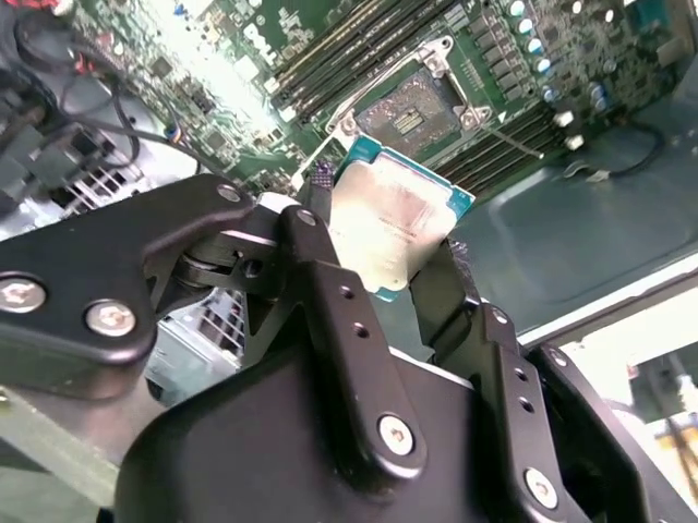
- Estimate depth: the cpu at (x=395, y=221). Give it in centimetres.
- From the viewpoint of this photo, the cpu at (x=395, y=221) is 14.4cm away.
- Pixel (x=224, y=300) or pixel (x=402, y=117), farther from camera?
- Of pixel (x=224, y=300) and pixel (x=402, y=117), the one farther from the camera is pixel (x=224, y=300).
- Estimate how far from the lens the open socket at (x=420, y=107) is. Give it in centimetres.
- Measured from the camera, the open socket at (x=420, y=107) is 30.1cm away.
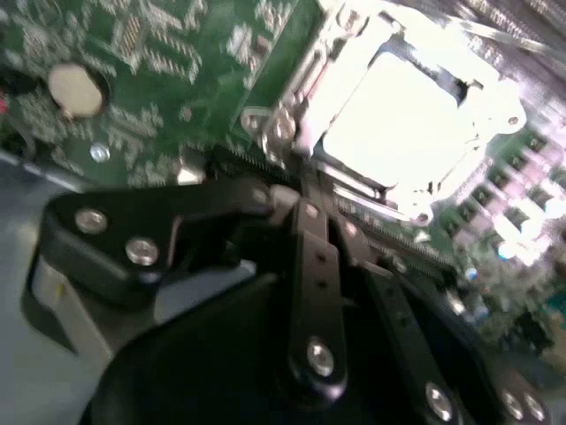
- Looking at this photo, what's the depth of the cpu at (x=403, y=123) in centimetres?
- The range from the camera to the cpu at (x=403, y=123) is 13.9cm.
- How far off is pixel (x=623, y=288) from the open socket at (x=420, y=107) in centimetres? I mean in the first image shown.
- As the crow flies, the open socket at (x=420, y=107) to pixel (x=623, y=288) is 17.3cm.
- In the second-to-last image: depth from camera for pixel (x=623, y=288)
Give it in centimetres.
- Measured from the camera, pixel (x=623, y=288) is 20.5cm away.
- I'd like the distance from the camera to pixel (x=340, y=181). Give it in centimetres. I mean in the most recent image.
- From where the picture was taken, pixel (x=340, y=181) is about 15.8cm away.
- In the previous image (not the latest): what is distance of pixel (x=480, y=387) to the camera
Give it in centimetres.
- From the look of it, pixel (x=480, y=387) is 9.3cm from the camera.
